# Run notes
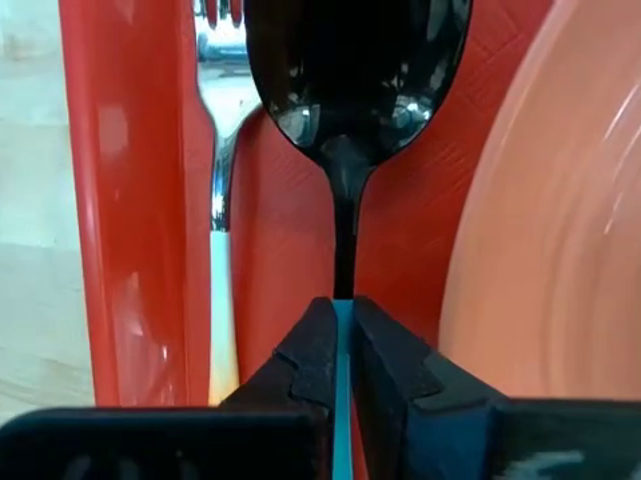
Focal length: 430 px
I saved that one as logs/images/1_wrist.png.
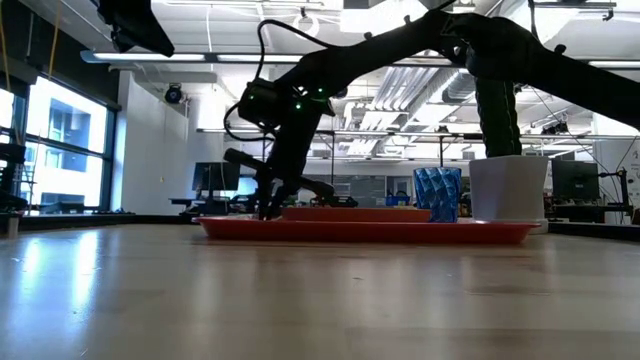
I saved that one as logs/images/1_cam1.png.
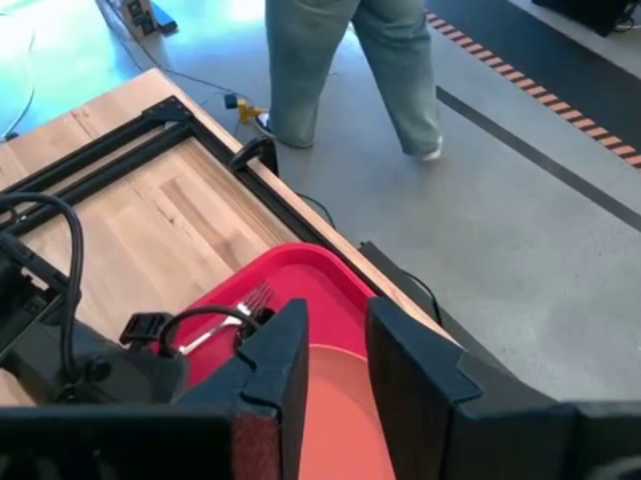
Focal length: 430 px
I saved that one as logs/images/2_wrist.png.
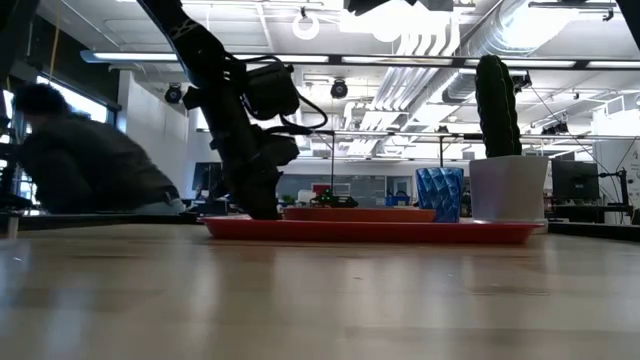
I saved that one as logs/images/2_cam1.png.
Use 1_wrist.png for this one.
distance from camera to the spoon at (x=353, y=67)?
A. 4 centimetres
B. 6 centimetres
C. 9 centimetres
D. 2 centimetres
C.
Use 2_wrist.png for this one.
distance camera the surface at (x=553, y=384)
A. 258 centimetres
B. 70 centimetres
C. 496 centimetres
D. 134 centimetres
D.
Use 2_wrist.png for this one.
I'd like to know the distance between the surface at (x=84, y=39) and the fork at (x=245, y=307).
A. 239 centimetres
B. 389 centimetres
A.
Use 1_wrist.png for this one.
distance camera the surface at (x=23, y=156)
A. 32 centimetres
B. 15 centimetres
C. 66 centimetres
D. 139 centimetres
B.
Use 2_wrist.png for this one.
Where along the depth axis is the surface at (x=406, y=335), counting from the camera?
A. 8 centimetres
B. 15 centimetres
A.
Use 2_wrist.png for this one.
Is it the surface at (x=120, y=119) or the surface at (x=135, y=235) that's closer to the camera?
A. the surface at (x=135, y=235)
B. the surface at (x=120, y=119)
A.
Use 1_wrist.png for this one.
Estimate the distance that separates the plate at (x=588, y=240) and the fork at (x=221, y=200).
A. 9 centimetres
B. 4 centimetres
A.
